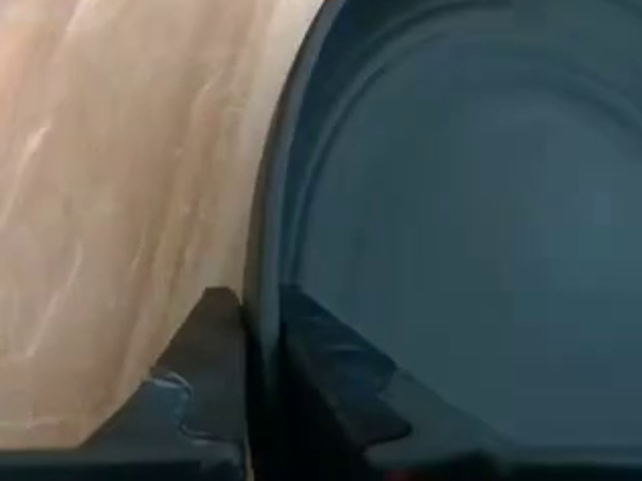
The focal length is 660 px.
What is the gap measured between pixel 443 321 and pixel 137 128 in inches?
2.77

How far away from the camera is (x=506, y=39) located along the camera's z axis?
6.45 inches

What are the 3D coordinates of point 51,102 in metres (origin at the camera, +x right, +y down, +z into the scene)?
(-0.046, -0.024, 0.106)

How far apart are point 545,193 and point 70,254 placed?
0.355 feet

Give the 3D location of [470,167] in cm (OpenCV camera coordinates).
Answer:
(3.1, -1.6, 15.0)

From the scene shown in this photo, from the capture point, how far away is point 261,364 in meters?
0.088

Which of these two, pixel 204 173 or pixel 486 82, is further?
pixel 486 82

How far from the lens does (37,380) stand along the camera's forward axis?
0.095 meters

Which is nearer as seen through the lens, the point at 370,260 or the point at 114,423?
the point at 114,423

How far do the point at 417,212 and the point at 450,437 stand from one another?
0.259 feet

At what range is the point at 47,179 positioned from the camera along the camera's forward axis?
0.337ft

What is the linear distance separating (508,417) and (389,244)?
4.1cm

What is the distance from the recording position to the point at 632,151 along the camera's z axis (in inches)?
7.03

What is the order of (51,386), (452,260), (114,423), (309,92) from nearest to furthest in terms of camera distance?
(114,423)
(51,386)
(309,92)
(452,260)

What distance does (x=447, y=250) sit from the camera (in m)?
0.142

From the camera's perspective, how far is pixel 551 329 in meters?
0.151

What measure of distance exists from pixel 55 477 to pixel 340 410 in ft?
0.125

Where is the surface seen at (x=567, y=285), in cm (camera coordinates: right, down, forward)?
(5.2, 0.9, 15.6)

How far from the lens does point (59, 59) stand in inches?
4.29

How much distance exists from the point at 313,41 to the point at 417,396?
0.068m

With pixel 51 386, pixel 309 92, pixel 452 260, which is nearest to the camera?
pixel 51 386

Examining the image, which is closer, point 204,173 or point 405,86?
point 204,173

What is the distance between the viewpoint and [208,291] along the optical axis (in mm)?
103
